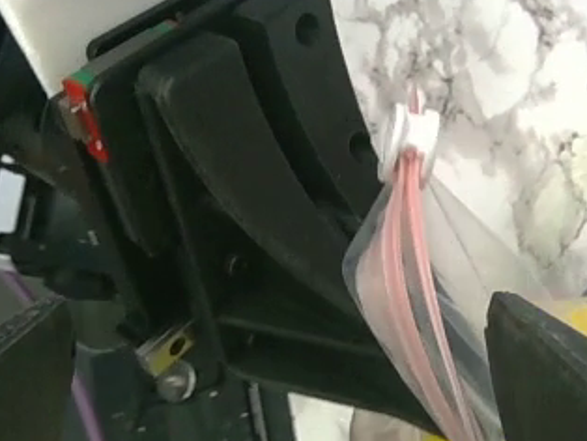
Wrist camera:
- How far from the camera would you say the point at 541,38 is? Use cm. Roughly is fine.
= 46
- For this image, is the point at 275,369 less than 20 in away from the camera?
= yes
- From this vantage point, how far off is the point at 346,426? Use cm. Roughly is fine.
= 45
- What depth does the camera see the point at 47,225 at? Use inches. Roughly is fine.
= 16
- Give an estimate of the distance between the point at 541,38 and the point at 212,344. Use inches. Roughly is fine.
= 14
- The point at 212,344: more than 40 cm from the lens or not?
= no
